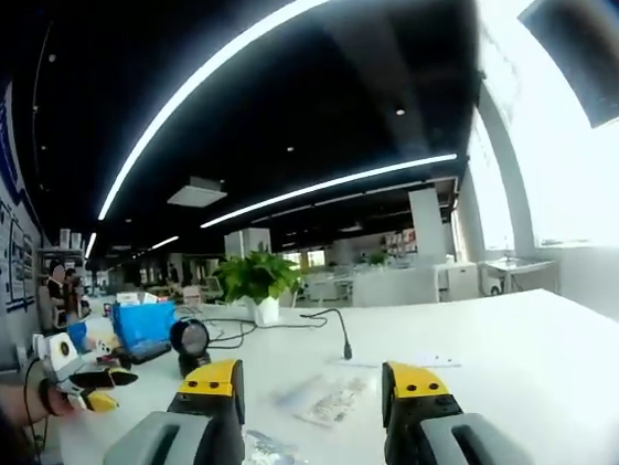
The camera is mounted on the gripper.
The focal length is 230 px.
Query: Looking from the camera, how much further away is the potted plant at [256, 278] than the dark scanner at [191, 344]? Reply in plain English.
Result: Around 1.6 ft, I think.
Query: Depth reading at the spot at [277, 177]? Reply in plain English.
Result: Estimated at 13.1 ft.
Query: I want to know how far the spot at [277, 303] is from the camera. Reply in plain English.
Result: Close to 3.2 ft.
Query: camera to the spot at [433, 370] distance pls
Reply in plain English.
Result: 1.1 ft from the camera.
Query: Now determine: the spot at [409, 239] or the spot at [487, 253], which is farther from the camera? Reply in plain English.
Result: Farther: the spot at [409, 239]
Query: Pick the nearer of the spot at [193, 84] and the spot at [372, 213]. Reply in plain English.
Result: Closer: the spot at [193, 84]
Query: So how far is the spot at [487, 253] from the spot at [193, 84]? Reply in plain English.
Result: Around 14.1 ft.
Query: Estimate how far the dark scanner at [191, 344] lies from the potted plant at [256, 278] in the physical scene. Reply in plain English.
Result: 1.6 ft or so.
